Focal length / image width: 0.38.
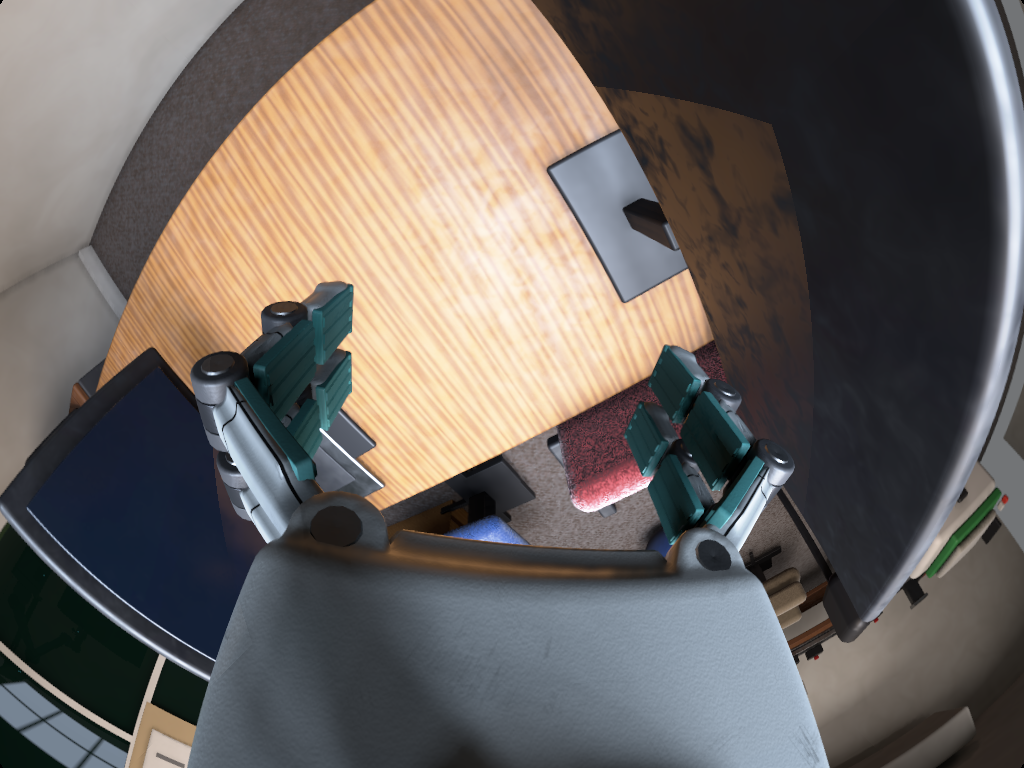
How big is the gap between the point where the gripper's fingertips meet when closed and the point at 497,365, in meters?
0.541

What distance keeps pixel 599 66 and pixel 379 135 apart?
14.32 inches

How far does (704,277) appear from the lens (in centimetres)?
36.9

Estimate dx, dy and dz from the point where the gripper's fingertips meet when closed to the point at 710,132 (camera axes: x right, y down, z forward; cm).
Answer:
(12.9, -15.2, 3.5)

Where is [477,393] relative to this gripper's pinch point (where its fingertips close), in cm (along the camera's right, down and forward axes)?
(-6.2, 2.5, 57.1)

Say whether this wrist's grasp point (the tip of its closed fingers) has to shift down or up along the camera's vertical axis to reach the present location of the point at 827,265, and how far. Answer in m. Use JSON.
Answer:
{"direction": "up", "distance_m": 0.057}

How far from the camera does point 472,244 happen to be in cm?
57.3

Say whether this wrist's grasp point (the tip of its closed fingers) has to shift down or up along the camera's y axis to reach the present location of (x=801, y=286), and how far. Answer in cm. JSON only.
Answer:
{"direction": "up", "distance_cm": 5.4}

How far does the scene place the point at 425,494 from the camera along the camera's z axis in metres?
1.954

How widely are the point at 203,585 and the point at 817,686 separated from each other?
5531 millimetres

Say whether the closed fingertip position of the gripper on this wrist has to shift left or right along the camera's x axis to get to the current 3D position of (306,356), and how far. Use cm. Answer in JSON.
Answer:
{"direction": "left", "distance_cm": 5.5}

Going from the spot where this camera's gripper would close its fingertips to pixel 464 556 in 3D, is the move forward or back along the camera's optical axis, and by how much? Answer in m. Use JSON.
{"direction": "back", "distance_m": 0.096}

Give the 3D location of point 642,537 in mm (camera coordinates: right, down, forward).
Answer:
(842, 991, 2249)

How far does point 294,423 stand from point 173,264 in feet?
2.619

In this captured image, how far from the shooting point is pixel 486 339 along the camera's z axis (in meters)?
0.661

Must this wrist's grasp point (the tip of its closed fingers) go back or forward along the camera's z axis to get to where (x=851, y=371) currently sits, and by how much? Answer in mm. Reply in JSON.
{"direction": "forward", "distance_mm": 20}

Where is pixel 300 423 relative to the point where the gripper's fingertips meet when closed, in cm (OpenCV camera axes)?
(-6.0, 1.9, -4.6)

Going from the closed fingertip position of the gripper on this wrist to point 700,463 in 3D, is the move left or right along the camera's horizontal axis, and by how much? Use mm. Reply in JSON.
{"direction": "right", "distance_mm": 63}

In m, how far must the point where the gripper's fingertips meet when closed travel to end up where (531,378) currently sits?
0.558

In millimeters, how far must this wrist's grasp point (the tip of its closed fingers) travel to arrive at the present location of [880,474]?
255
